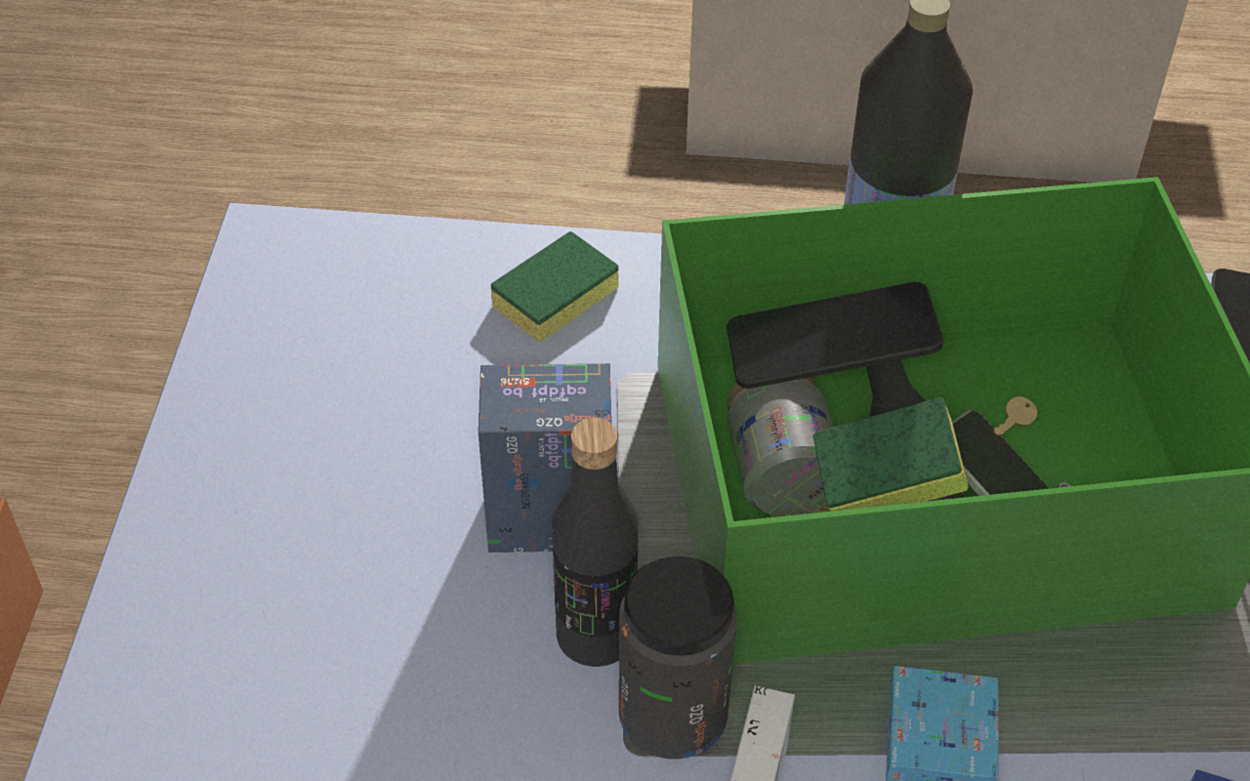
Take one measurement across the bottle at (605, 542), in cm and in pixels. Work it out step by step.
Physical size: about 5.7 cm
Endpoints: (553, 542), (637, 542)
Apparent size = 637 - 553 = 84 px
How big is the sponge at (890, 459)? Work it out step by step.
Physical size: about 9.7 cm
Endpoints: (821, 477), (956, 443)
Apparent size = sqrt((956 - 821)^2 + (477 - 443)^2) = 139 px
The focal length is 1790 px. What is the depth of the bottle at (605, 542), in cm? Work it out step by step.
Depth = focal length * physical size / apparent size = 1790 * 5.7 / 84 = 121.5 cm
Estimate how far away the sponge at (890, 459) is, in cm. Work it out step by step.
Depth = focal length * physical size / apparent size = 1790 * 9.7 / 139 = 124.9 cm
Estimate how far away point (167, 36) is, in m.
3.296
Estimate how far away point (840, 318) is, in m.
1.381
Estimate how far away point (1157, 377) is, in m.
1.458
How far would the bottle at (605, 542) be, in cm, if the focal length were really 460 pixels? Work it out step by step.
Depth = focal length * physical size / apparent size = 460 * 5.7 / 84 = 31.2 cm
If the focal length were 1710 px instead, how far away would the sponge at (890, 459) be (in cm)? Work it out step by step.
Depth = focal length * physical size / apparent size = 1710 * 9.7 / 139 = 119.3 cm
